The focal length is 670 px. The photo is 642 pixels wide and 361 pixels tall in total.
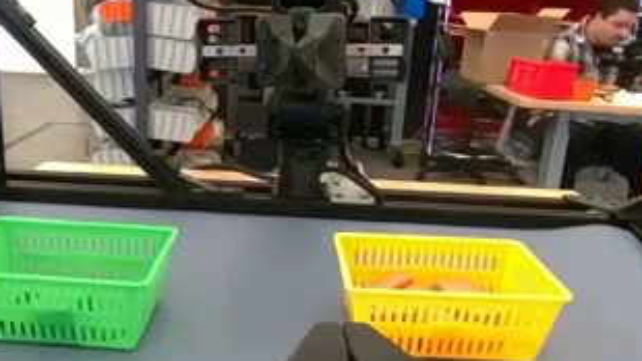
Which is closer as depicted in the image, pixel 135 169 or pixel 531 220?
pixel 531 220

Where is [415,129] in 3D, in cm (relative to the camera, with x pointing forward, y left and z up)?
(426.6, -57.3, 30.6)

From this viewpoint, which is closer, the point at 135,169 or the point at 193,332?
the point at 193,332

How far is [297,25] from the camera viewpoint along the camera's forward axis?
22.83 inches

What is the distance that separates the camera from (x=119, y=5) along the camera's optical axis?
2781 millimetres

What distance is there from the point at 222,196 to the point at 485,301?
37.3 cm

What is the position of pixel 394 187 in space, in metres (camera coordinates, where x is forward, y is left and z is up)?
(0.800, -0.084, -0.010)

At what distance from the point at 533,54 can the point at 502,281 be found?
2.426 m

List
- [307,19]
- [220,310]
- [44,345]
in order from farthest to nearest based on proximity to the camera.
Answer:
[307,19]
[220,310]
[44,345]

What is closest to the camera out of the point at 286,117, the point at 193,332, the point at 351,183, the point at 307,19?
the point at 193,332

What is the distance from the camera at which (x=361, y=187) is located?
77.6 centimetres

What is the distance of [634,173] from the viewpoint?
10.473ft

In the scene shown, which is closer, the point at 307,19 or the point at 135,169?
the point at 307,19

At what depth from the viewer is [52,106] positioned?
3.467 meters

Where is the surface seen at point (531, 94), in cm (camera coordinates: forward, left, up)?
(261.1, -78.0, 31.6)

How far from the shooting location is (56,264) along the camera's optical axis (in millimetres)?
514

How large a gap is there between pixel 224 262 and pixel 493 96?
7.550ft

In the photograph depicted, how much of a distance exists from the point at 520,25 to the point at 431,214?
2227mm

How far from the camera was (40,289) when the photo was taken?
16.35 inches

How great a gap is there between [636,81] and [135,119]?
213.1cm

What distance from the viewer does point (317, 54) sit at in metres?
0.560

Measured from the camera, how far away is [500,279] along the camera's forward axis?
0.542 m

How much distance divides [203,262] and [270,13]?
225 millimetres
